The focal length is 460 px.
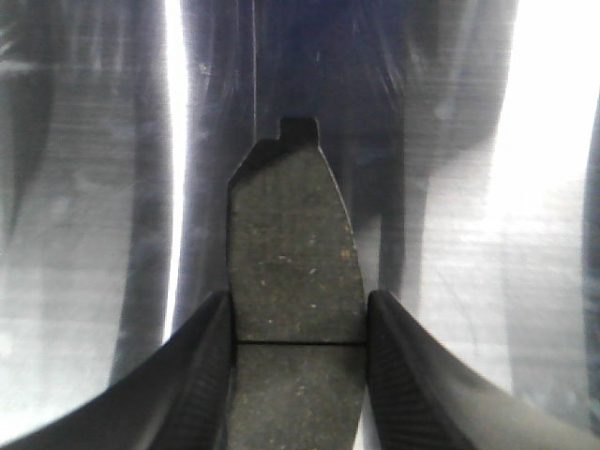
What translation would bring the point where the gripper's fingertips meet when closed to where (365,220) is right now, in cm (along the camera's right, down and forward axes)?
(2.5, -2.6, 5.4)

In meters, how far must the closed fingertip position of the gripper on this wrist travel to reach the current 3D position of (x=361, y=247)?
0.062

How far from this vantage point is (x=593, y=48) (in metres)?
0.171

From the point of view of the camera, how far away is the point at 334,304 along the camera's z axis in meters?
0.117

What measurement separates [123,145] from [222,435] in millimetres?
112

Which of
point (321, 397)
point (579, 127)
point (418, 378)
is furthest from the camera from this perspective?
point (579, 127)

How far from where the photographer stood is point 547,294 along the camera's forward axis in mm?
173

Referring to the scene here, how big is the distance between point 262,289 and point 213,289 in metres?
0.065

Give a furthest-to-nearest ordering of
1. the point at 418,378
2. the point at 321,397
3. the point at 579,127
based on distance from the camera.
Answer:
the point at 579,127, the point at 321,397, the point at 418,378

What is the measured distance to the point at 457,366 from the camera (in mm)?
84

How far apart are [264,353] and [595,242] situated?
133mm

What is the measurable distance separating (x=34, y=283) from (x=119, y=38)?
0.320 ft

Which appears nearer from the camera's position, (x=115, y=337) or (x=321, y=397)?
(x=321, y=397)

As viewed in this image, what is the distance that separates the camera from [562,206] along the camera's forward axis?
0.173 meters

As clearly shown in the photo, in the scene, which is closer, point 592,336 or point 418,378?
point 418,378

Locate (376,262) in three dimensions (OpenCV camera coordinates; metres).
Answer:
(0.030, 0.020, 0.175)

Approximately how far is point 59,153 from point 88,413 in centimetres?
13.5

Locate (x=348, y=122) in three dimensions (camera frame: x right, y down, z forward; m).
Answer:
(0.019, -0.033, 0.174)

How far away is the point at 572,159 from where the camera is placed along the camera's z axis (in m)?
0.172

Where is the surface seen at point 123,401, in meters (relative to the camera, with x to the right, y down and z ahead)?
(-0.026, 0.029, 0.070)

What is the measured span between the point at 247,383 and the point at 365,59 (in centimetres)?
12.2

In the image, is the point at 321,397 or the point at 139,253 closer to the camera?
the point at 321,397

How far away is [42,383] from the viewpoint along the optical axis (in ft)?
0.585

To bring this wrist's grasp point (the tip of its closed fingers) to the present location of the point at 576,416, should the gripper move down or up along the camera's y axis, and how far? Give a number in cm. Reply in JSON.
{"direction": "down", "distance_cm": 4.6}

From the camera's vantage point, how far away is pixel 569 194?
0.172 metres

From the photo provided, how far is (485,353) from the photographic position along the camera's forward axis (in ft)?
0.567

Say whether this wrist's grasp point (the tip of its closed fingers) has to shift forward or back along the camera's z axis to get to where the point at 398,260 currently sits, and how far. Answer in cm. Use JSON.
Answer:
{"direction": "forward", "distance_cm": 5.4}
